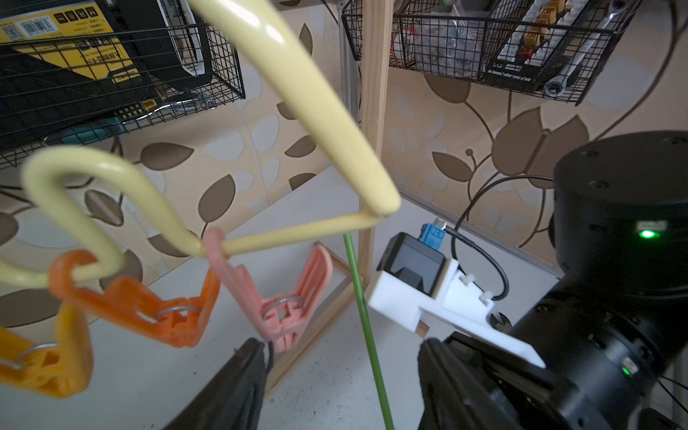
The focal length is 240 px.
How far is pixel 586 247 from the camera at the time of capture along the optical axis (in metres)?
0.124

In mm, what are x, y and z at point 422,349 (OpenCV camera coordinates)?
(30, 48, 92)

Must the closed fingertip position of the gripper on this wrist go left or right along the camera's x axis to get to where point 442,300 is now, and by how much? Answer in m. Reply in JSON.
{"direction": "right", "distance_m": 0.054}

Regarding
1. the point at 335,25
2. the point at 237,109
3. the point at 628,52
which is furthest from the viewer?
the point at 335,25

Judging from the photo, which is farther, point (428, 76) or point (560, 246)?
point (428, 76)

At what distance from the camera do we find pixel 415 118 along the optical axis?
2.018 feet

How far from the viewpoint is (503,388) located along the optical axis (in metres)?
0.127

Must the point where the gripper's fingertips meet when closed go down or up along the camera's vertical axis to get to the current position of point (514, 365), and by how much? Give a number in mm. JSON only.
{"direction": "down", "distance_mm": 21}

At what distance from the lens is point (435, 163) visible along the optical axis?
63.5 cm

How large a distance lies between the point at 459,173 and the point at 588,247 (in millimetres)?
518

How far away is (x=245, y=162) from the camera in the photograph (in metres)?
0.568

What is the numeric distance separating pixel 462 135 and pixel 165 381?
717 mm

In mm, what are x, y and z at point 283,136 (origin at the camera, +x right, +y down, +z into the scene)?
(-154, -188, 616)

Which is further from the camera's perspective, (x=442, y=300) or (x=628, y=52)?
(x=628, y=52)

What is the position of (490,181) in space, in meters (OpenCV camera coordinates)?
(0.341, -0.073, 0.557)

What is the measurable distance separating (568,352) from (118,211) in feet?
1.995

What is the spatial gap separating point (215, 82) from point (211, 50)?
1.53 inches

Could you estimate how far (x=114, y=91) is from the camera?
0.238 m

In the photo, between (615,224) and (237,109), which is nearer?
(615,224)

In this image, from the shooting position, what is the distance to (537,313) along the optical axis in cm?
14.8

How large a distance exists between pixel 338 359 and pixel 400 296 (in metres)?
0.314

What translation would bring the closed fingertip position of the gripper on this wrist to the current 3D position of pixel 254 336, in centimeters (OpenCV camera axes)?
(-15.6, 15.0, 32.6)

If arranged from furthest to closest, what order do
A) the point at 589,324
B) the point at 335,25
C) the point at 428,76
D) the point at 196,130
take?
the point at 335,25, the point at 428,76, the point at 196,130, the point at 589,324

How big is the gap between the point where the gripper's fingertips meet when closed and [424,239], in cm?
8.5

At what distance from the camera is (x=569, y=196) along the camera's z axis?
12.0 cm

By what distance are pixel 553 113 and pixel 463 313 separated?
18.25 inches

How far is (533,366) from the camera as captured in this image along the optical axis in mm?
115
